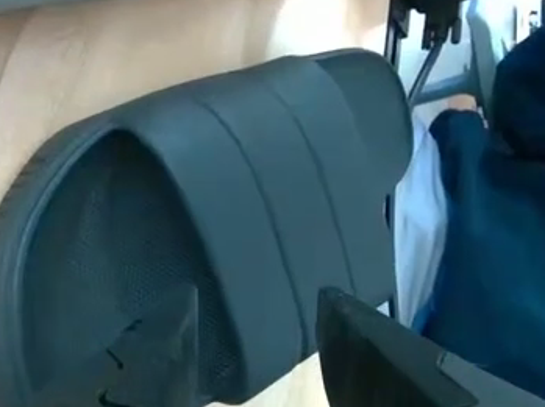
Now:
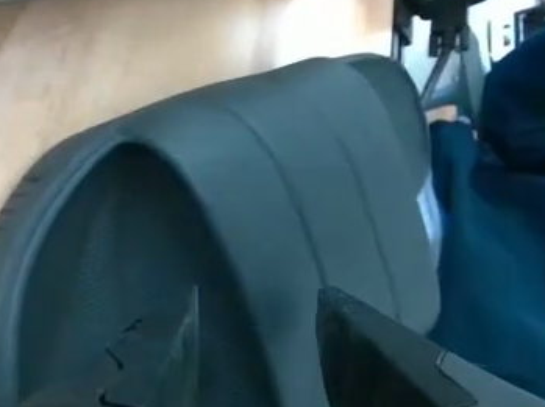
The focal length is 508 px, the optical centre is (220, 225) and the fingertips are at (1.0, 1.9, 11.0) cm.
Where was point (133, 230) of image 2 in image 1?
[124, 204]
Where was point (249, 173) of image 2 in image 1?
[220, 162]
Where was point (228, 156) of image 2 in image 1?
[203, 146]
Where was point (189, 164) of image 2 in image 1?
[168, 152]
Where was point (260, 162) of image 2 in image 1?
[230, 152]
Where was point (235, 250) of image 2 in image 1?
[207, 222]
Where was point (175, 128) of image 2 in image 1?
[158, 119]
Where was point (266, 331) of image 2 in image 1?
[234, 292]
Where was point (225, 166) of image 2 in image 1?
[200, 154]
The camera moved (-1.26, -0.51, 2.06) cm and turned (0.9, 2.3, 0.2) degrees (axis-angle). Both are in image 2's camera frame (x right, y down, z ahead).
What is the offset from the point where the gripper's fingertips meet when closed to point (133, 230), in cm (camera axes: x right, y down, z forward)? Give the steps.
In image 1: (124, 204)
Lens distortion: small
Without the rotation = (124, 204) rotated by (-0.9, -2.3, -0.2) degrees = (103, 212)
Disparity in x = 103 - 133 = -30 px
Pixels from centre = 103 - 220 = -117 px
Depth = (focal length * move right - pixels from centre * move ahead) / disparity = (508 * (-1.26) - (-117) * 2.06) / (-30) = (-640.08 - (-241.02)) / (-30) = -399.06 / (-30) = 13.3 cm
Right of the camera = (x - centre x) * depth / focal length = (133 - 220) * 13.3 / 508 = -2.3 cm
Down from the camera = (y - centre y) * depth / focal length = (230 - 225) * 13.3 / 508 = 0.1 cm
From the fingertips = (right, down, depth) - fingertips = (-2.3, 0.1, 13.3) - (1.0, 1.9, 11.0) = (-3.3, -1.8, 2.3) cm
Between the fingers? no
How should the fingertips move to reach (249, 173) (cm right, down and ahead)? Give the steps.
In image 1: (220, 162)
Lens distortion: small
Without the rotation = (220, 162) rotated by (-0.9, -2.3, -0.2) degrees = (199, 170)
Disparity in x = 199 - 249 = -50 px
Pixels from centre = 199 - 220 = -21 px
Depth = (focal length * move right - pixels from centre * move ahead) / disparity = (508 * (-1.26) - (-21) * 2.06) / (-50) = (-640.08 - (-43.26)) / (-50) = -596.82 / (-50) = 11.9 cm
Right of the camera = (x - centre x) * depth / focal length = (249 - 220) * 11.9 / 508 = 0.7 cm
Down from the camera = (y - centre y) * depth / focal length = (173 - 225) * 11.9 / 508 = -1.2 cm
From the fingertips = (right, down, depth) - fingertips = (0.7, -1.2, 11.9) - (1.0, 1.9, 11.0) = (-0.3, -3.1, 0.9) cm
Between the fingers? no
